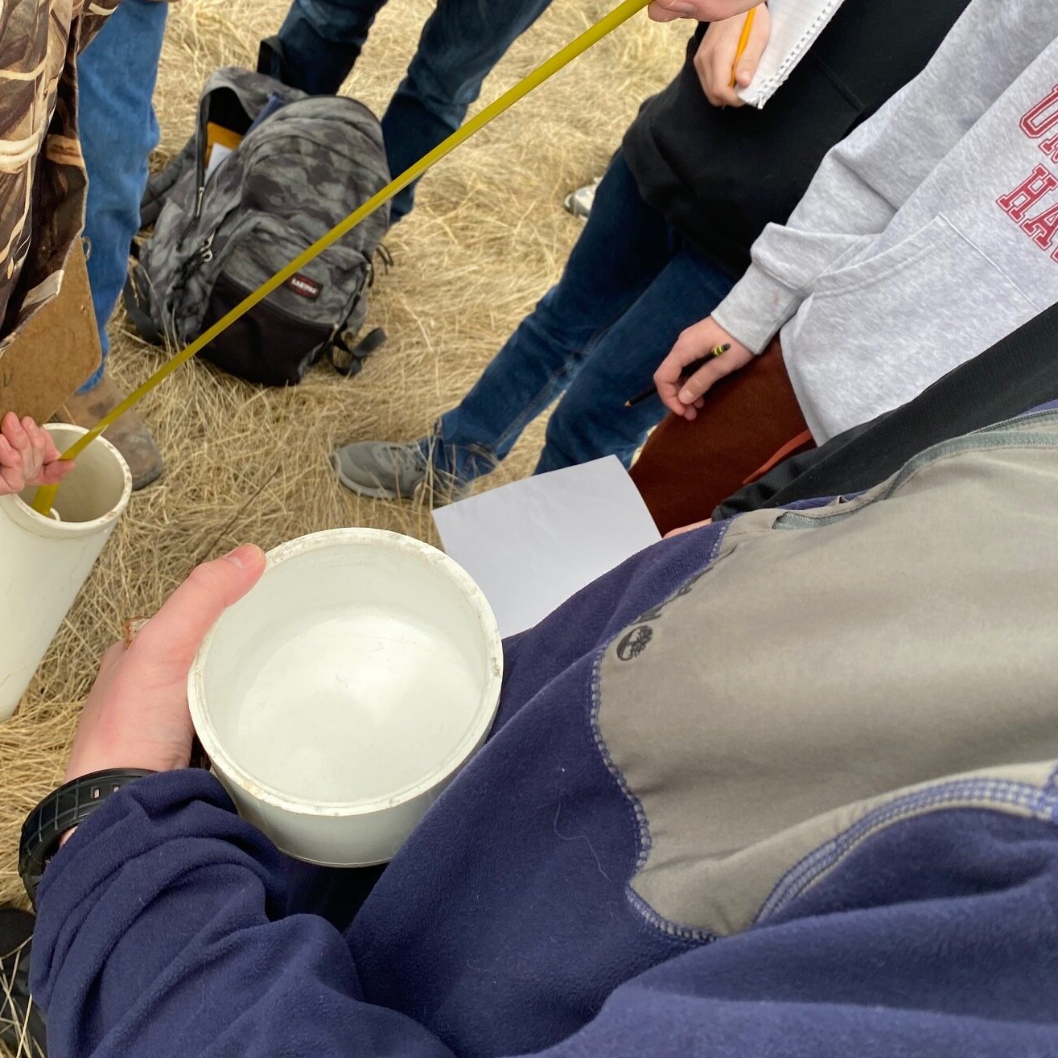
Input: Give the depth of the black wristwatch at <66, 819> relative to the camera. Reply in plain English.
Output: I'd say 54 cm.
Input: Camera-to-spot at <917, 762> range? Reply in plain English.
Output: Depth: 39 cm.
Input: Is it the spot at <520, 743> or the white pvc pipe at <18, 583> that's farther from the camera? Reply in plain English.
Output: The white pvc pipe at <18, 583> is the more distant one.
Input: Taking depth into account, what's the distance between the white pvc pipe at <18, 583> and the black wristwatch at <66, 819>? Reply in plain English.
Output: 29 cm or so.
Input: Distance of the spot at <940, 827> from the lens? Reply in plain English.
Output: Depth: 35 cm.
Input: What distance is there between the spot at <940, 827> and the spot at <520, 743>? Reply in plain English.
Output: The distance is about 18 cm.
Input: Find out if the spot at <730, 714> is farther than 100 cm from the camera
Output: No
Input: Can you estimate how far the spot at <730, 714> is from the spot at <917, 762>? Reply in plain English.
Output: It comes to 6 cm.
